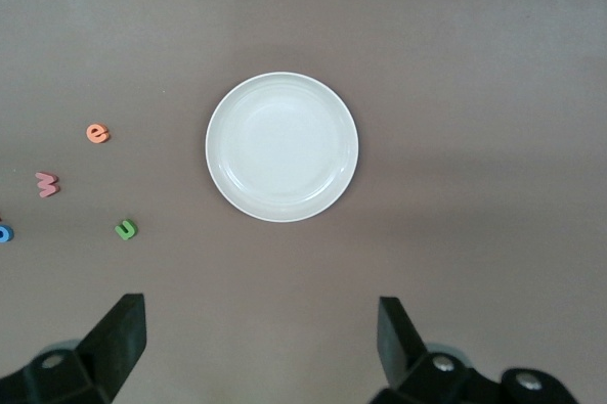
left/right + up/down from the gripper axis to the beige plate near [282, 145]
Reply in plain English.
It's 2 mm right and 37 mm up in the gripper's frame.
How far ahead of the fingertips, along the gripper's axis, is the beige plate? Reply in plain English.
Still 377 mm.
